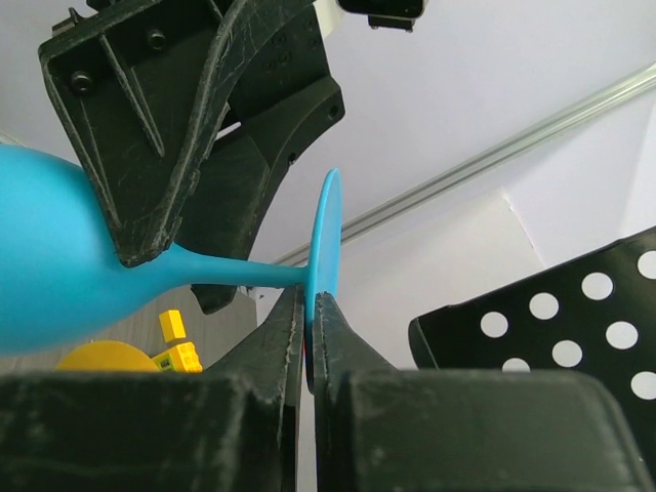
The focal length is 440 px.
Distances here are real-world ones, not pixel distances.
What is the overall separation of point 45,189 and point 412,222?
850 millimetres

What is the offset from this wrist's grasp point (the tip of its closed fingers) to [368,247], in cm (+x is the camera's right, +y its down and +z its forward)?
(9.4, -1.4, 82.1)

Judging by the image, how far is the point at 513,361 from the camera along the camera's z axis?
0.382m

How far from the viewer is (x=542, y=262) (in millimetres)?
787

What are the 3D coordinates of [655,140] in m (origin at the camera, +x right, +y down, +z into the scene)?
(0.566, -0.182, 0.775)

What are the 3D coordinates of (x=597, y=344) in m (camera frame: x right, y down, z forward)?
(0.219, 0.080, 0.363)

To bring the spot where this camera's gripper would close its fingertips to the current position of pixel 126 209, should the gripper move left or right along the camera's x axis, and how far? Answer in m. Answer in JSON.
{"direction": "left", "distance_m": 0.057}

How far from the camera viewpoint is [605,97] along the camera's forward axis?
0.816 m

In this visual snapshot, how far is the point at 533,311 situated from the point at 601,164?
56.9 cm

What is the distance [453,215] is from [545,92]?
274 millimetres

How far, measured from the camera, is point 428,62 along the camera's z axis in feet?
2.360

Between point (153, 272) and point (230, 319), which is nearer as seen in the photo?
point (153, 272)

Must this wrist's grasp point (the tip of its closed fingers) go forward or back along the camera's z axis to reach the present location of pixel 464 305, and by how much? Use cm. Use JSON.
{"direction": "forward", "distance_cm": 24.3}

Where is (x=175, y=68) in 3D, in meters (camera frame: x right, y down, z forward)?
(-0.054, -0.063, 0.156)

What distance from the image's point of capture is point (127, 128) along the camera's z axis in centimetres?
15.0

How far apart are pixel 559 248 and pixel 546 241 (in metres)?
0.024

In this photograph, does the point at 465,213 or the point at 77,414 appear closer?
the point at 77,414

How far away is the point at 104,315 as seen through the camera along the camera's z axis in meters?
0.147

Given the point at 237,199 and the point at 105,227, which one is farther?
the point at 237,199

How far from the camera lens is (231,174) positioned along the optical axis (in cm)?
19.6

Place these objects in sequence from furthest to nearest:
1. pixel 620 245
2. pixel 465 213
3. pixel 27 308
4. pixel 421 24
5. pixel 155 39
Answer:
1. pixel 465 213
2. pixel 421 24
3. pixel 620 245
4. pixel 155 39
5. pixel 27 308

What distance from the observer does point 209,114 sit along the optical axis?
5.68 inches

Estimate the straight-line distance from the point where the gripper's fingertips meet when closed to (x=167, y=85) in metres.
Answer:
0.089

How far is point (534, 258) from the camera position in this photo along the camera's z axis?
777mm

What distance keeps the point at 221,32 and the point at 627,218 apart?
0.810 metres

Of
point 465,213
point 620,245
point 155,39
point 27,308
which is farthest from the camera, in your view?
point 465,213

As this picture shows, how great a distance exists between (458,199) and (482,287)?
20.2 cm
